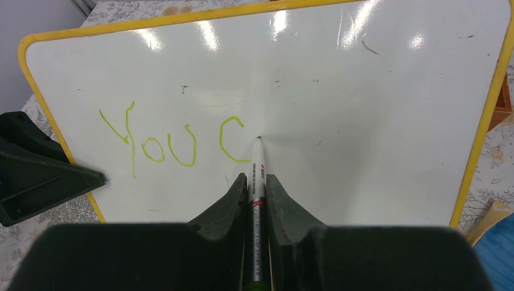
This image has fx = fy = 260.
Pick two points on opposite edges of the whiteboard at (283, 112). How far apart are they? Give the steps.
Real size: about 33.7 cm
Opposite edges: (51, 112), (480, 112)
Size in the image = 480 - 51 = 429 px
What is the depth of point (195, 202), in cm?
25.3
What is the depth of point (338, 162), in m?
0.21
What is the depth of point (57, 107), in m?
0.23
